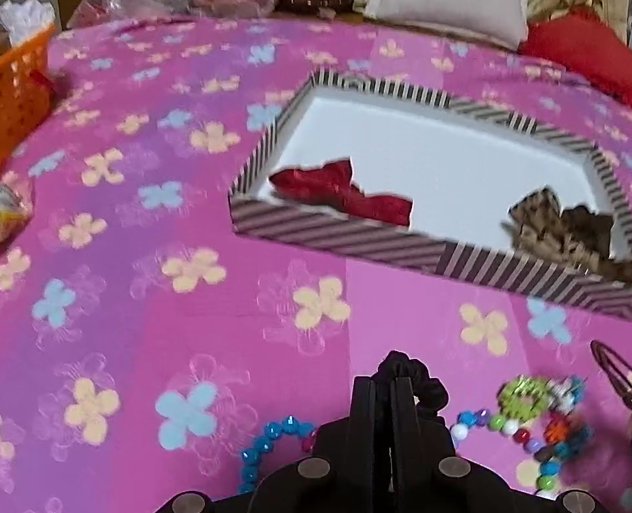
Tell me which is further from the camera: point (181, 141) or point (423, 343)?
point (181, 141)

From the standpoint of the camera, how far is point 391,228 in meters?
0.24

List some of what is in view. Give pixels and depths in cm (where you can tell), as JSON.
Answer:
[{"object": "striped box", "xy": [345, 237], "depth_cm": 26.0}, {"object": "red bow", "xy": [345, 188]}, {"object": "multicoloured bead bracelet", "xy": [514, 436]}, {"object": "blue bracelet", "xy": [269, 443]}, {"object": "red cushion", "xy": [599, 58], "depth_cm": 63.4}]

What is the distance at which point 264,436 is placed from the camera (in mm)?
187

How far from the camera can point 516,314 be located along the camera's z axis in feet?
0.82

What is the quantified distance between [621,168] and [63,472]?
2.104 feet

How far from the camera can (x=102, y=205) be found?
0.31 metres

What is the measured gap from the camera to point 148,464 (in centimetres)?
17.8

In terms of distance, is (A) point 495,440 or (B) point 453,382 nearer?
(A) point 495,440

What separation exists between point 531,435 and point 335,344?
0.13 metres

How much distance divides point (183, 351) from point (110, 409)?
5.8cm

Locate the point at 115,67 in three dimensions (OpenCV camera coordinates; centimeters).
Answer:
(-30.5, -28.2, 49.9)

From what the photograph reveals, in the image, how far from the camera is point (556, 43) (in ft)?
2.29

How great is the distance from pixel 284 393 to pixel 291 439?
1.05 inches

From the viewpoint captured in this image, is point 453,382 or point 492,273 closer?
point 453,382

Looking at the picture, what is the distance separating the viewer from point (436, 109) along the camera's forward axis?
1.303 ft

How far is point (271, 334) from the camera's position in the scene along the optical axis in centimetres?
23.4

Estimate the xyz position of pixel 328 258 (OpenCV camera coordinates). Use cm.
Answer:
(0.8, 0.1, 27.4)
